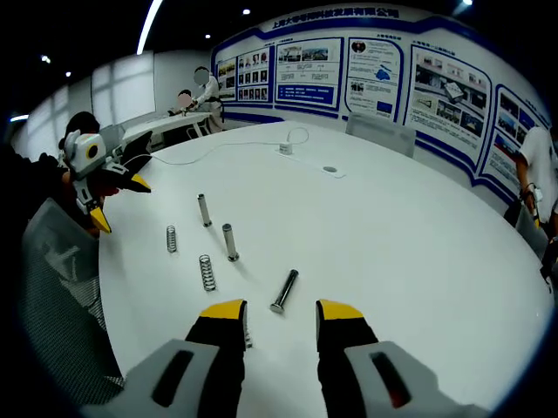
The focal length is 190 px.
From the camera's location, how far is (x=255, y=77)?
2.643 m

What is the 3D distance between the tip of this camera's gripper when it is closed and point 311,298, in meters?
0.091

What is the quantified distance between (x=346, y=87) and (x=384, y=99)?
1.612 ft

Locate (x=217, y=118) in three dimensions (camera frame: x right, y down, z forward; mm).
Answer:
(-952, -1425, 2332)

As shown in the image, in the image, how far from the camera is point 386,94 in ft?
4.698

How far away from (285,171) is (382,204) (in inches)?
10.06

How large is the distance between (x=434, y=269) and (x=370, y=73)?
2.173m

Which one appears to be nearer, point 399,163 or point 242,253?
point 242,253

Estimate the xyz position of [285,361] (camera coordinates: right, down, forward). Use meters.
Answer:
(0.003, 0.145, 0.140)

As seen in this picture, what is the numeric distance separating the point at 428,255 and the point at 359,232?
5.73 inches

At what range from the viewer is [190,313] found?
0.173m

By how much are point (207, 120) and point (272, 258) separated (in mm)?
2715

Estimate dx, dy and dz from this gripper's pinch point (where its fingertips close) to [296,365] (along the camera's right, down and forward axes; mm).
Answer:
(11, 87, 12)

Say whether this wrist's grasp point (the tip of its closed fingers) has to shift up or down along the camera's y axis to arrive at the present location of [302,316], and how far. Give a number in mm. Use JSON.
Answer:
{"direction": "down", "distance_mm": 51}

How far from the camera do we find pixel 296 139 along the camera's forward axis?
750 millimetres

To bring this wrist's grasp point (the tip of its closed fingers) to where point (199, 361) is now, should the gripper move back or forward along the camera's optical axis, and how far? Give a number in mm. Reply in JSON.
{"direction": "back", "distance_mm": 79}

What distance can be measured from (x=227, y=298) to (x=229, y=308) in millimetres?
122

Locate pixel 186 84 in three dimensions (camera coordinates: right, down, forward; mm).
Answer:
(-2392, -3280, 3253)

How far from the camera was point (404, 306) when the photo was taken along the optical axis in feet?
0.596

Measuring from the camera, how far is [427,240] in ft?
0.919

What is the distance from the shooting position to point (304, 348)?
0.152 m

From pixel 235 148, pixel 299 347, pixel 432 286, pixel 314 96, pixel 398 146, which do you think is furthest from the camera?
pixel 314 96

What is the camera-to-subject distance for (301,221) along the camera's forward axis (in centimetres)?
31.6

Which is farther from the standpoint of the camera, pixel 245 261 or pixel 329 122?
pixel 329 122

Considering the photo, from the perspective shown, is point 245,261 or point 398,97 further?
point 398,97

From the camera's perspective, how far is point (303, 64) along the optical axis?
1.902 m

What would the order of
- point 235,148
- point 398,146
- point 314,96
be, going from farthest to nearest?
point 314,96, point 398,146, point 235,148
